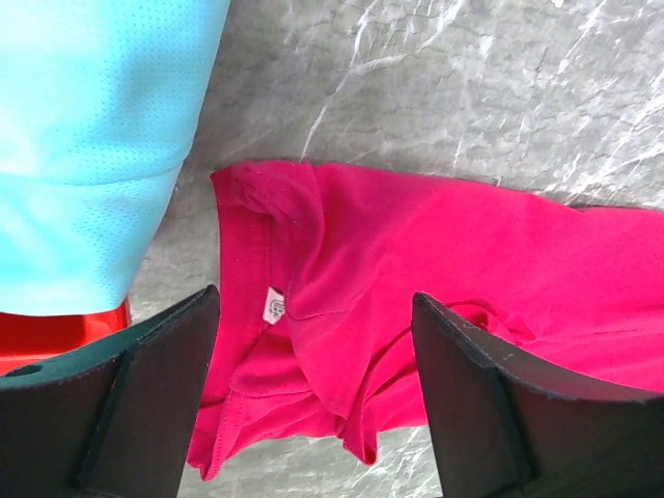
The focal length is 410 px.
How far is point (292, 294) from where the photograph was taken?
20.7cm

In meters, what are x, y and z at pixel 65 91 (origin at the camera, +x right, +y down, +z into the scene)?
(-0.061, -0.037, 0.093)

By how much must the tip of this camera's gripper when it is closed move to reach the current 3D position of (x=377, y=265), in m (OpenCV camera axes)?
(0.030, -0.011, 0.064)

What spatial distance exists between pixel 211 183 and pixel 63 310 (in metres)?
0.100

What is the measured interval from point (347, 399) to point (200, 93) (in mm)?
218

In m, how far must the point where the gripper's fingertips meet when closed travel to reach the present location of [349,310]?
0.073

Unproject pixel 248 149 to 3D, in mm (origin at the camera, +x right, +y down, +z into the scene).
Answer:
(-42, -53, 210)

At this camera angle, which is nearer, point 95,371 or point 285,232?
point 95,371

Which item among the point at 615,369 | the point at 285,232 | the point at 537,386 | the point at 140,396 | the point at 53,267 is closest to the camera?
the point at 537,386

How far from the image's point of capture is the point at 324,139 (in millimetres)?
217

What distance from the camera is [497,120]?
0.781ft

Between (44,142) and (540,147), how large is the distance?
258mm

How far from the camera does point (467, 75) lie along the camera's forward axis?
22.2 centimetres

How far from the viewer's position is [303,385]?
25.5 centimetres

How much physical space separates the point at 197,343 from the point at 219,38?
8.9cm

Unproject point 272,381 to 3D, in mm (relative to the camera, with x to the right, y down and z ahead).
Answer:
(-35, 79, 247)

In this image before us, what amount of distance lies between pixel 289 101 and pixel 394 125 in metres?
0.059

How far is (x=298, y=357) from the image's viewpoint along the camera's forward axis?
0.767ft

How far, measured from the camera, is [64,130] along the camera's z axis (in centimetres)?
9.7

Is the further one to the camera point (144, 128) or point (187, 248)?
point (187, 248)

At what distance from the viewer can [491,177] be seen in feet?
0.833

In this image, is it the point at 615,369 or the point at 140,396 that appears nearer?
the point at 140,396

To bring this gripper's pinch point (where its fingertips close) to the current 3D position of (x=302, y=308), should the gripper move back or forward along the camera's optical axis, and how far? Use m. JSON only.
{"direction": "forward", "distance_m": 0.061}

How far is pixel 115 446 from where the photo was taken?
80 mm

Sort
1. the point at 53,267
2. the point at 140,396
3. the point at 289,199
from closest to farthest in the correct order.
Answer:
the point at 140,396, the point at 53,267, the point at 289,199

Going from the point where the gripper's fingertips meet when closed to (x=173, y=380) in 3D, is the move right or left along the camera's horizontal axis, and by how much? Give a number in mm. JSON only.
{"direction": "left", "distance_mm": 36}

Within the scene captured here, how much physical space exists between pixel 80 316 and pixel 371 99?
168 millimetres
